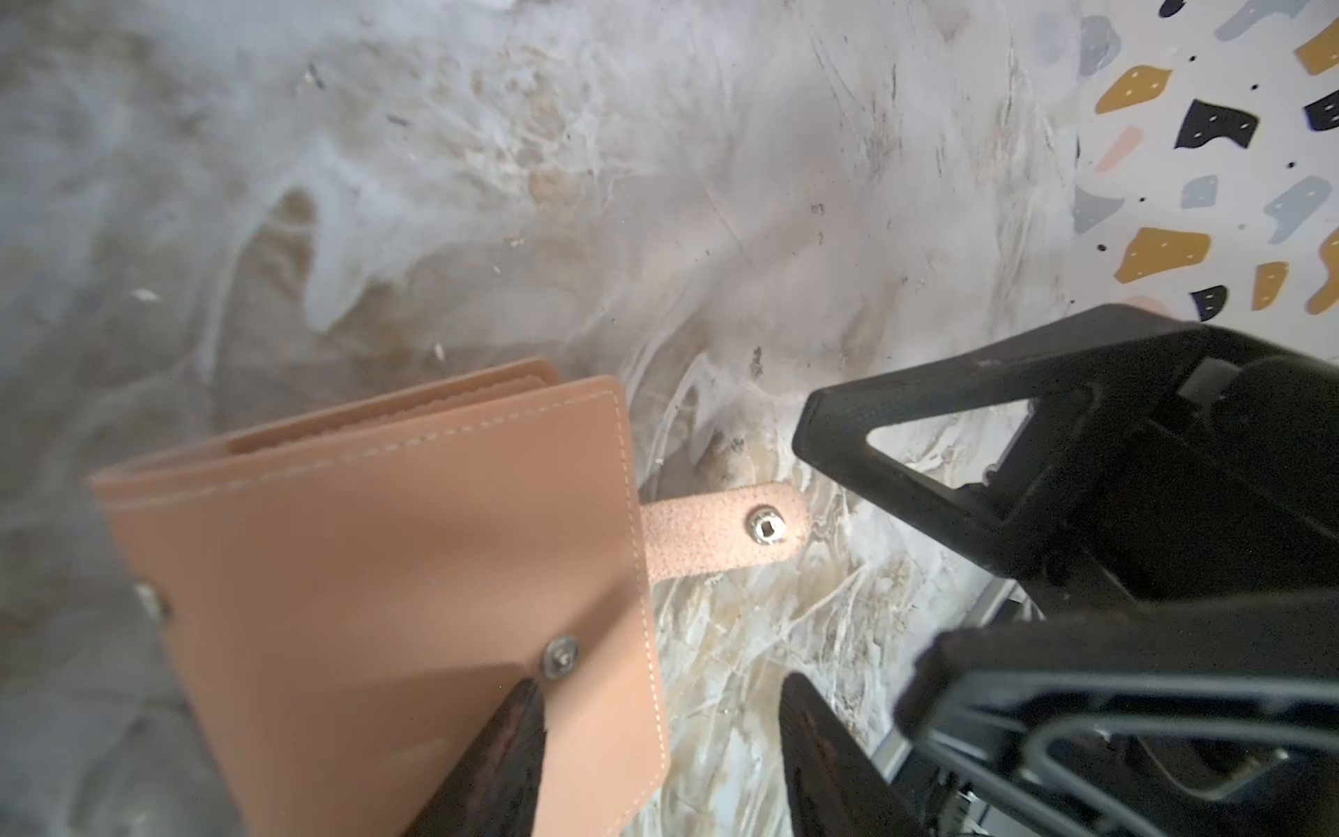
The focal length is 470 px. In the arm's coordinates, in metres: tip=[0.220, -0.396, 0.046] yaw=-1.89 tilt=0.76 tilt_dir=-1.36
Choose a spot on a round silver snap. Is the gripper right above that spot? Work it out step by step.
Round silver snap: pixel (562, 656)
Where the gripper would land: (604, 669)
Gap right in the picture ≈ -0.012 m
Gap up in the picture ≈ 0.007 m
Picture right, in the arm's axes = (cos(yaw), sin(yaw)) = (cos(-1.89), sin(-1.89)) = (-0.314, -0.949)
Picture up, in the arm's axes = (-sin(yaw), cos(yaw)) = (0.949, -0.314)
Move = gap right × picture right + gap up × picture up = -0.012 × (-0.314, -0.949) + 0.007 × (0.949, -0.314) = (0.010, 0.009) m
New position = tip + move = (0.220, -0.396) + (0.010, 0.009) = (0.230, -0.387) m
Distance to move = √(0.010² + 0.009²) = 0.013 m
Lined up (within 0.02 m)? 0.013 < 0.02, so yes
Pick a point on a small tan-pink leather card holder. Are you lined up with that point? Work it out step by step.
Small tan-pink leather card holder: pixel (391, 579)
Where the gripper would land: (604, 669)
Gap right in the picture ≈ -0.042 m
Gap up in the picture ≈ 0.031 m
Picture right, in the arm's axes = (cos(yaw), sin(yaw)) = (cos(-1.89), sin(-1.89)) = (-0.314, -0.949)
Picture up, in the arm's axes = (-sin(yaw), cos(yaw)) = (0.949, -0.314)
Move = gap right × picture right + gap up × picture up = -0.042 × (-0.314, -0.949) + 0.031 × (0.949, -0.314) = (0.043, 0.030) m
New position = tip + move = (0.220, -0.396) + (0.043, 0.030) = (0.263, -0.366) m
Distance to move = √(0.043² + 0.030²) = 0.052 m
Lined up (within 0.02 m)? 0.052 ≥ 0.02, so no
